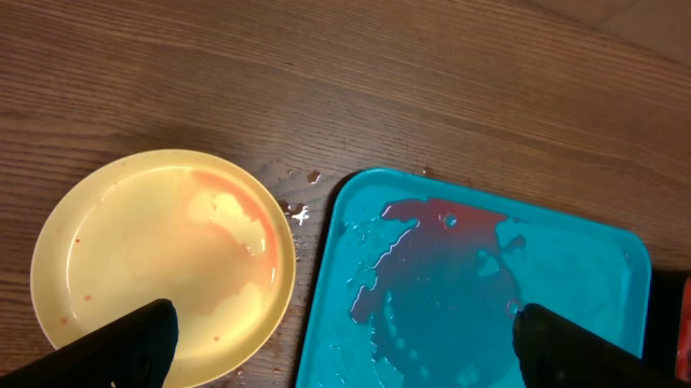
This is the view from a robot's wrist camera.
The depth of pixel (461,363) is 364 millimetres.
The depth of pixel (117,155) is 285 millimetres.
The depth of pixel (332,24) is 341 millimetres.
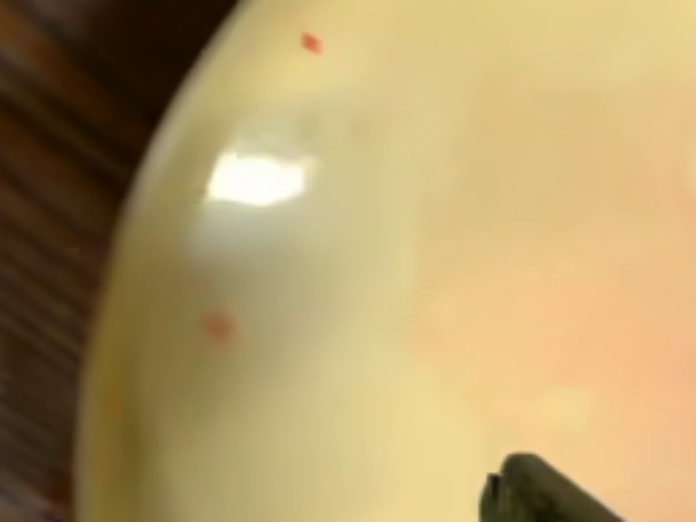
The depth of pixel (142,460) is 159 millimetres.
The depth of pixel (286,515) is 171 millimetres.
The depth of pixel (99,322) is 152 millimetres.
